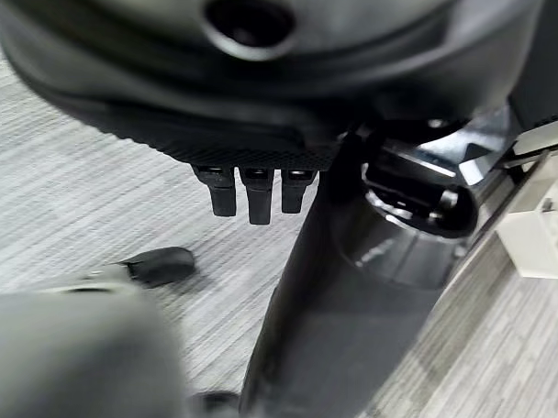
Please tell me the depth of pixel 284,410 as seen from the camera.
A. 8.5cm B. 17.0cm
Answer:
A. 8.5cm
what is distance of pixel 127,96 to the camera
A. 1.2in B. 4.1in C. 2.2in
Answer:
C. 2.2in
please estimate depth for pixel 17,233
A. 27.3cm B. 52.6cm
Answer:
B. 52.6cm
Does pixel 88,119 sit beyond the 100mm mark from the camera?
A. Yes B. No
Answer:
B. No
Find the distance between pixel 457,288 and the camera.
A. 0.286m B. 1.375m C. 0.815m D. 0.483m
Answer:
C. 0.815m
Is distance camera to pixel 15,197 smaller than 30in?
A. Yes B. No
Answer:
A. Yes
